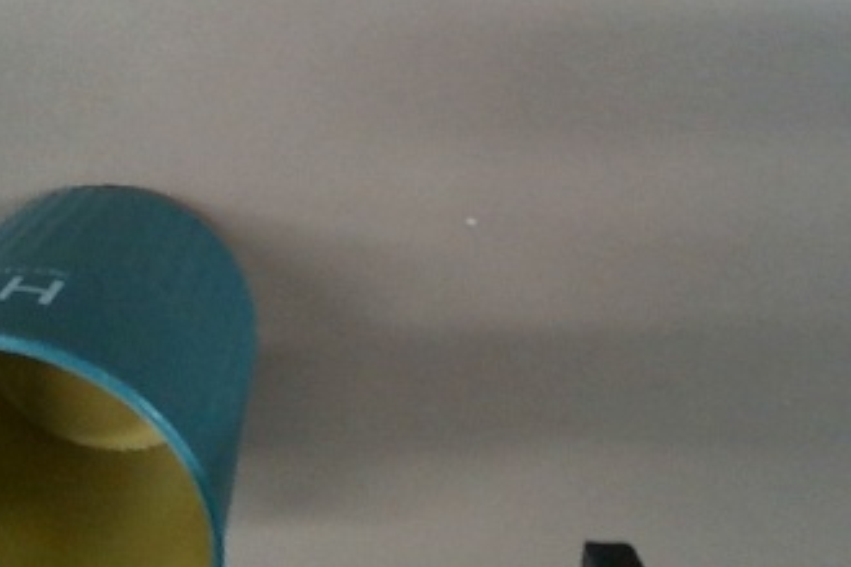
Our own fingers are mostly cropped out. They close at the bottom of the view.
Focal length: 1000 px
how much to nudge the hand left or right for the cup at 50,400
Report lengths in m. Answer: Roughly 0.073 m to the left.
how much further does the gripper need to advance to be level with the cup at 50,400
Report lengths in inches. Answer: 4.2 in along the approach axis.
